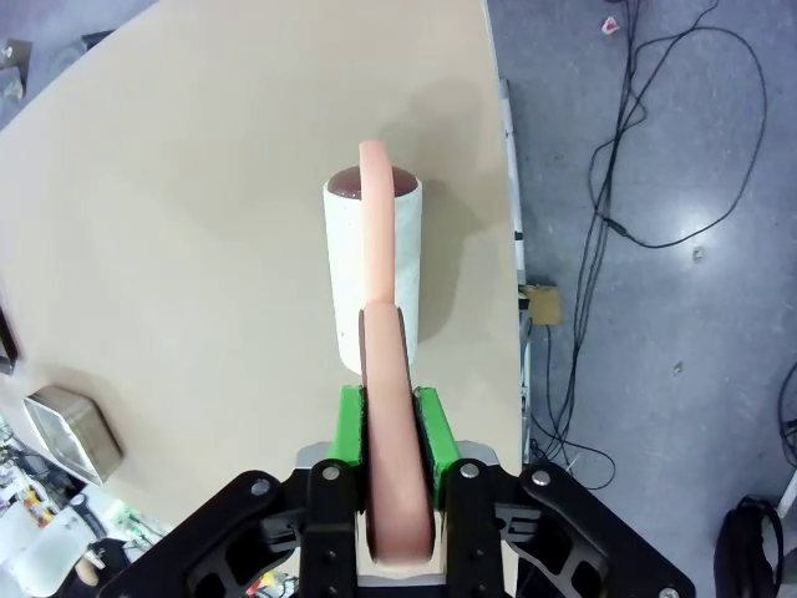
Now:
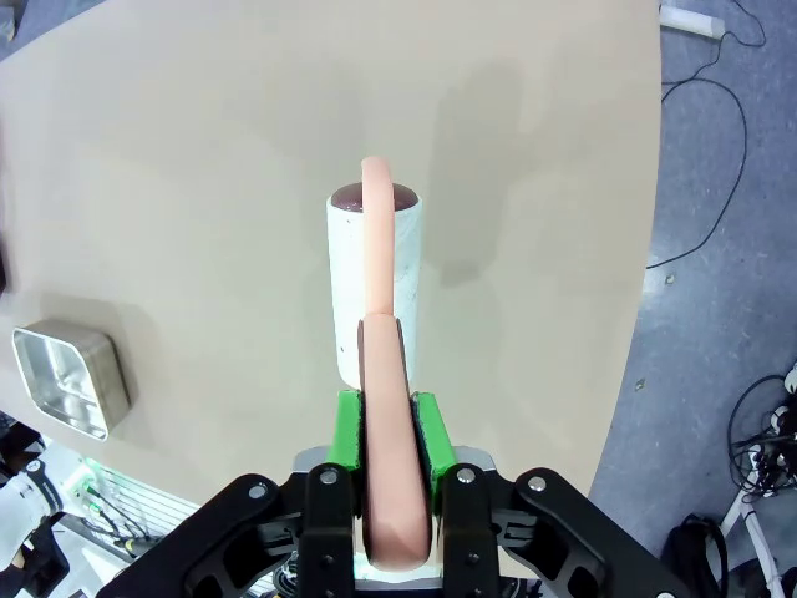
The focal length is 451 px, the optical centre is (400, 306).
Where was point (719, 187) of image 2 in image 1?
[740, 146]
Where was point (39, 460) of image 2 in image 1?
[82, 494]
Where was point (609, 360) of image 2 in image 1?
[508, 430]
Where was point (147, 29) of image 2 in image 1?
[48, 136]
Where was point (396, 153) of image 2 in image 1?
[240, 236]
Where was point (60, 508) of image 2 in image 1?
[105, 535]
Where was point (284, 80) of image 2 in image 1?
[143, 175]
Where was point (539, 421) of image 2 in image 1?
hidden
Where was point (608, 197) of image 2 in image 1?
[463, 252]
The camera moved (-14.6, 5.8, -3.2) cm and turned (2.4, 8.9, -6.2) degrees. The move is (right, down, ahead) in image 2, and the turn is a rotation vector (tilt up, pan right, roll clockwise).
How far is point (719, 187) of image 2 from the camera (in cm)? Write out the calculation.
Match in image 1: (740, 146)
Lens distortion: too large to triangulate
Estimated depth ≈ 96.1 cm
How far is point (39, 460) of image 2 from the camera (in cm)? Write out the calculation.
Match in image 1: (82, 494)
Lens distortion: too large to triangulate
Estimated depth ≈ 71.8 cm
